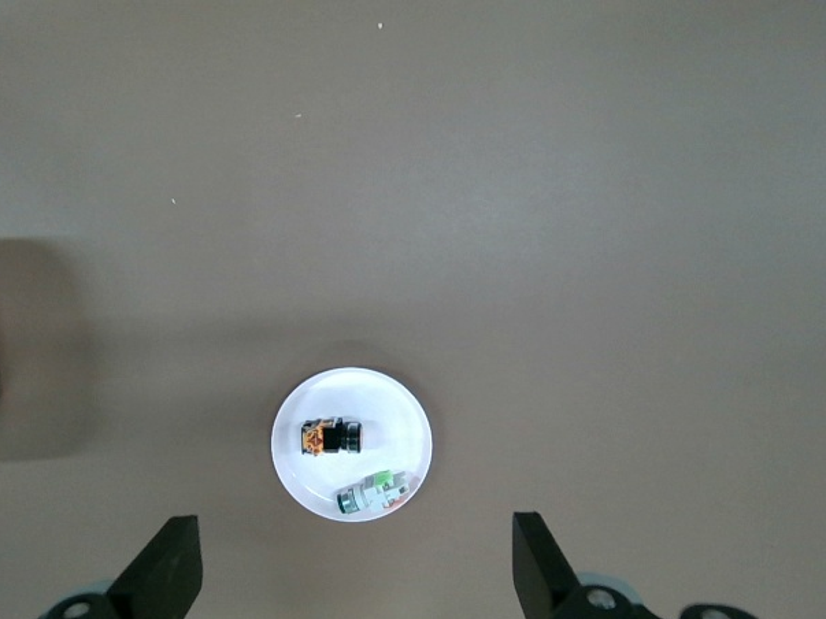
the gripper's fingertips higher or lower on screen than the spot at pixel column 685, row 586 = Higher.
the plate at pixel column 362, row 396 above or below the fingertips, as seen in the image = Above.
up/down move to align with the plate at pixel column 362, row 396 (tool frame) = Down: 0.067 m.
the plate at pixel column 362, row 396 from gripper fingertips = 0.449 m.
